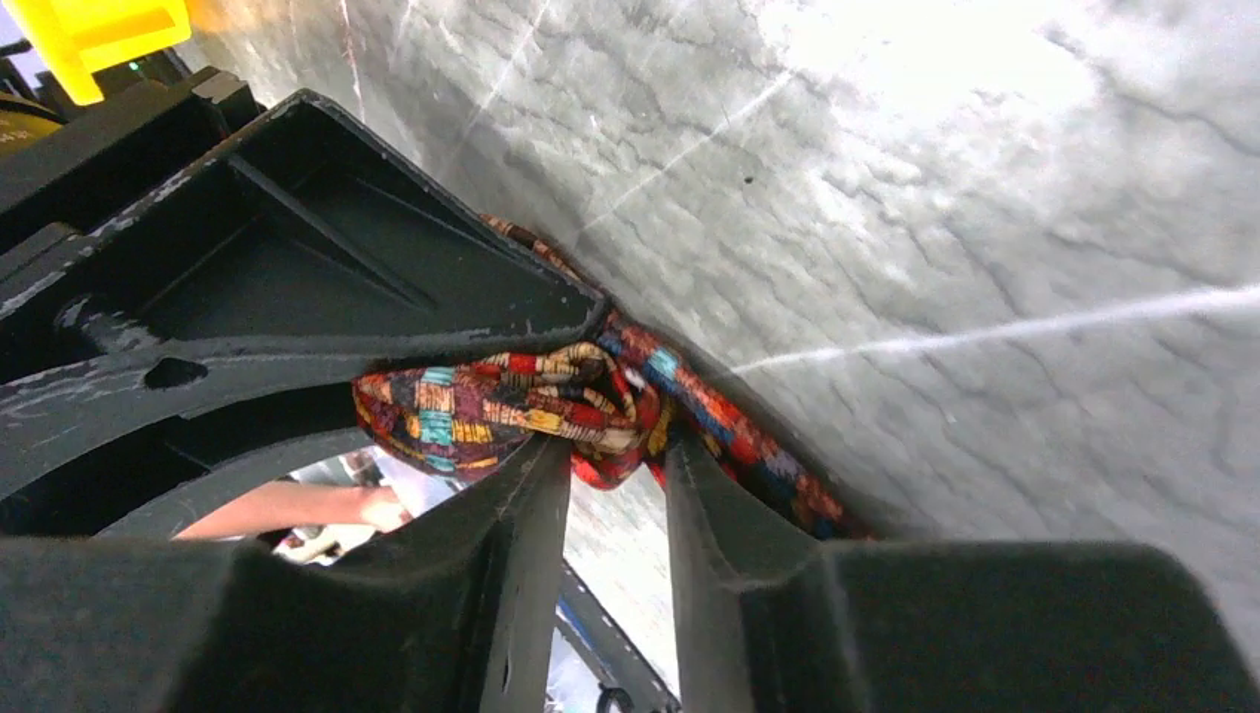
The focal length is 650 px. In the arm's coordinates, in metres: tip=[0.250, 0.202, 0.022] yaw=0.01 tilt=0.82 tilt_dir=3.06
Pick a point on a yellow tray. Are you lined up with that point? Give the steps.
Yellow tray: at (89, 36)
Where the gripper would land, going straight down: (661, 401)
Error right in the image ≈ -0.318 m
Error up in the image ≈ 0.015 m
Image right, in the arm's axes = (cos(yaw), sin(yaw)) = (cos(0.01), sin(0.01)) = (1.000, 0.010)
Image up, in the arm's axes = (-sin(yaw), cos(yaw)) = (-0.010, 1.000)
Move = error right × image right + error up × image up = -0.318 × (1.000, 0.010) + 0.015 × (-0.010, 1.000) = (-0.318, 0.012) m
Target = tip + move = (0.250, 0.202) + (-0.318, 0.012) = (-0.068, 0.214) m
Distance to move = √((-0.318)² + 0.012²) = 0.318 m
Lined up (within 0.02 m)? 0.318 ≥ 0.02, so no
